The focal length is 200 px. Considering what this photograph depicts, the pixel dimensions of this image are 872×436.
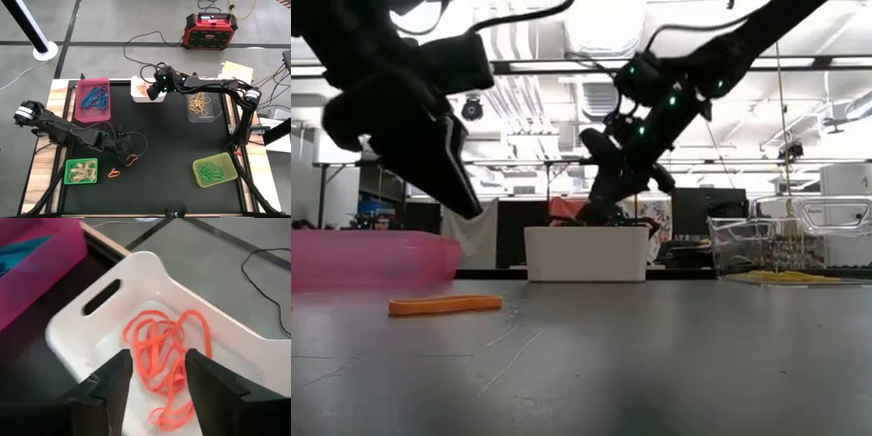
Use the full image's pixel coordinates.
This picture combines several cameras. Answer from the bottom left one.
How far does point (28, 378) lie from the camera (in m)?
0.247

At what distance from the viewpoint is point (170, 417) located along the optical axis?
200mm

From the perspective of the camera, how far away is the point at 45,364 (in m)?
0.253

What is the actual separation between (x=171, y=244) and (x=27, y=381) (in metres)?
1.492

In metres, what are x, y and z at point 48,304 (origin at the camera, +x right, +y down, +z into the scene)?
(-0.148, -0.034, 0.298)

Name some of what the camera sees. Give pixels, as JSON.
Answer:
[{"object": "tangled orange bands", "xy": [165, 357]}]

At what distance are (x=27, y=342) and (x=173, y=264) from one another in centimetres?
129.2

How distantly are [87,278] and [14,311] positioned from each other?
11.6 cm

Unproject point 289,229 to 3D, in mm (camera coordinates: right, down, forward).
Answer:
(1045, -711, 1429)

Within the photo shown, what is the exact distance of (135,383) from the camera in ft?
0.729

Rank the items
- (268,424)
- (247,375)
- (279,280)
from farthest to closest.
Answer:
(279,280) → (247,375) → (268,424)

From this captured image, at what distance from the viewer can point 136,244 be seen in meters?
1.567

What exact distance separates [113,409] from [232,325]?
5.96 inches

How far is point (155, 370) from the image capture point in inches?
8.66

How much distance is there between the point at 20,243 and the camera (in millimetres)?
354

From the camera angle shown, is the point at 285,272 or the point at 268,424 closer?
the point at 268,424

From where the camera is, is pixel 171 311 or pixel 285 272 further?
pixel 285 272

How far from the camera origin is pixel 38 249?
25.8 cm
